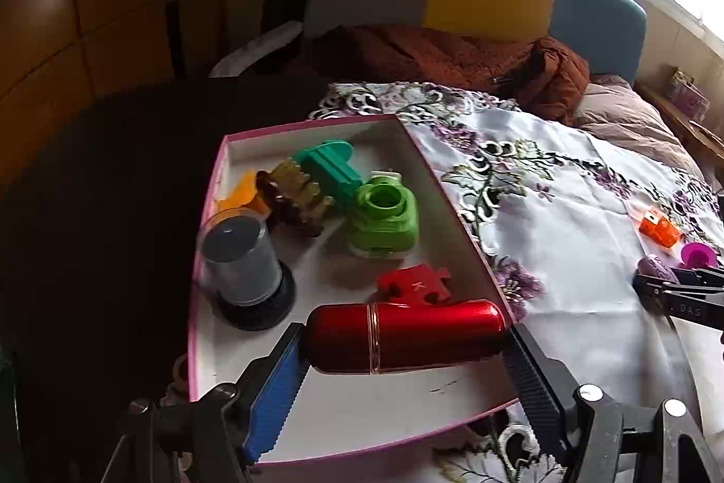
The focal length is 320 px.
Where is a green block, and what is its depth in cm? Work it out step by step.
Pixel: (382, 222)
Opposite edges: (346, 215), (418, 215)
Size in pixels = 418 − 346 = 72 px
Physical size ≈ 5.1 cm
Distance from the camera = focal length × physical size ÷ size in pixels = 320 × 5.1 ÷ 72 = 22.7 cm
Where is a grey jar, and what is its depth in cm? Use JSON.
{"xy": [241, 261], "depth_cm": 15.5}
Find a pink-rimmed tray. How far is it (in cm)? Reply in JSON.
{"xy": [439, 223], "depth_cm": 25.4}
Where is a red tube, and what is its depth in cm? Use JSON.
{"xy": [405, 337], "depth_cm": 10.4}
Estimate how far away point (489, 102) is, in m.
0.47
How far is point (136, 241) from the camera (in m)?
0.22
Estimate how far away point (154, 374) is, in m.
0.15
